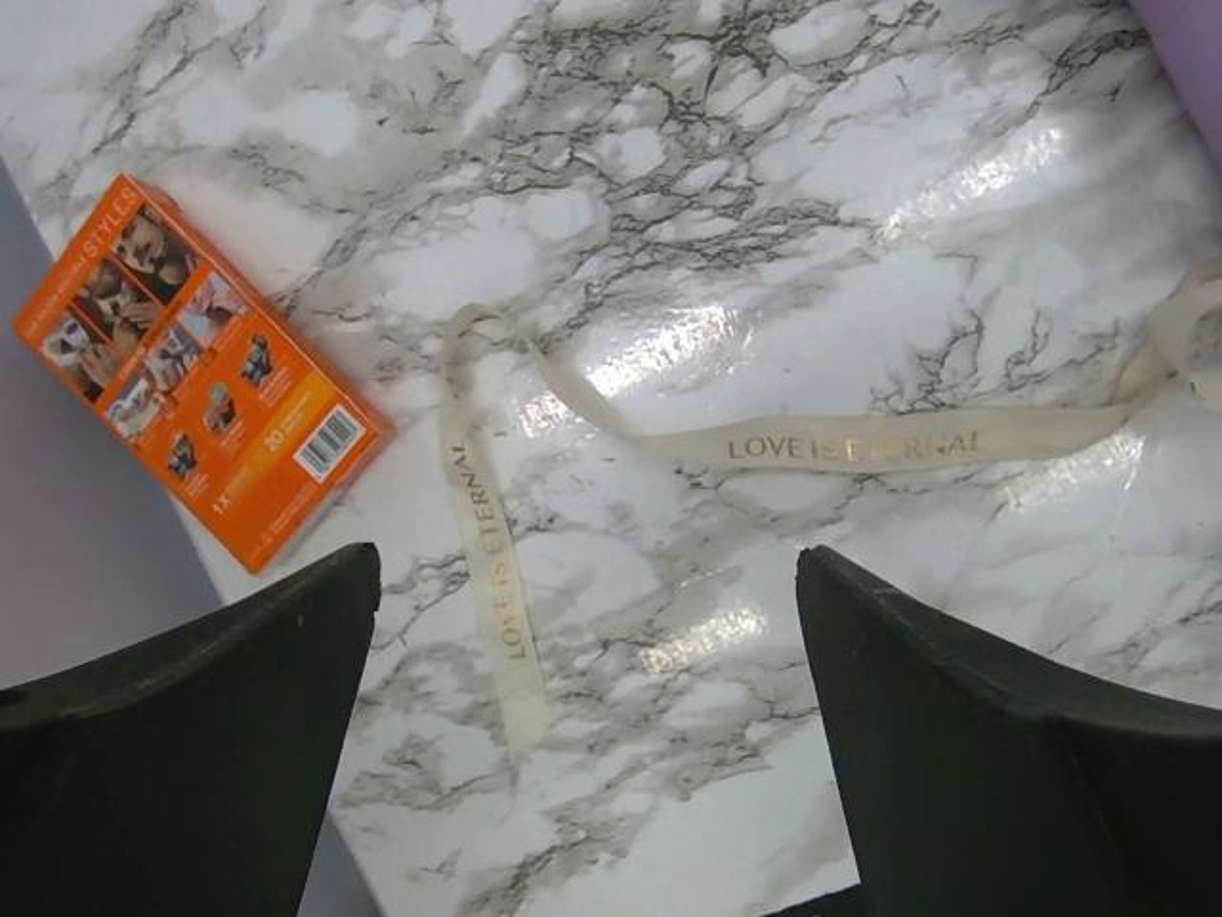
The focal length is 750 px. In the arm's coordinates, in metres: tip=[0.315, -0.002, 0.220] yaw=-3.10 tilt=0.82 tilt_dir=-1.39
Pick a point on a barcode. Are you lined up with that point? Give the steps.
Barcode: pixel (337, 434)
Going straight down, the gripper lands at: (665, 478)
Offset right in the picture ≈ -0.150 m
Offset up in the picture ≈ 0.021 m
Picture right, in the arm's axes = (cos(yaw), sin(yaw)) = (cos(-3.10), sin(-3.10)) = (-0.999, -0.042)
Picture up, in the arm's axes = (-sin(yaw), cos(yaw)) = (0.042, -0.999)
Move = offset right * picture right + offset up * picture up = -0.150 * (-0.999, -0.042) + 0.021 * (0.042, -0.999) = (0.151, -0.015) m
Goal = tip + move = (0.315, -0.002) + (0.151, -0.015) = (0.466, -0.017) m
Length of the move = sqrt(0.151^2 + (-0.015)^2) = 0.152 m
Lined up (within 0.02 m)? 0.152 >= 0.02, so no
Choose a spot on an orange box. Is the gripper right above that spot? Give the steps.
Orange box: pixel (176, 352)
Going straight down, the gripper lands at: (665, 478)
Offset right in the picture ≈ -0.231 m
Offset up in the picture ≈ 0.061 m
Picture right, in the arm's axes = (cos(yaw), sin(yaw)) = (cos(-3.10), sin(-3.10)) = (-0.999, -0.042)
Picture up, in the arm's axes = (-sin(yaw), cos(yaw)) = (0.042, -0.999)
Move = offset right * picture right + offset up * picture up = -0.231 * (-0.999, -0.042) + 0.061 * (0.042, -0.999) = (0.233, -0.051) m
Goal = tip + move = (0.315, -0.002) + (0.233, -0.051) = (0.548, -0.053) m
Length of the move = sqrt(0.233^2 + (-0.051)^2) = 0.239 m
Lined up (within 0.02 m)? 0.239 >= 0.02, so no
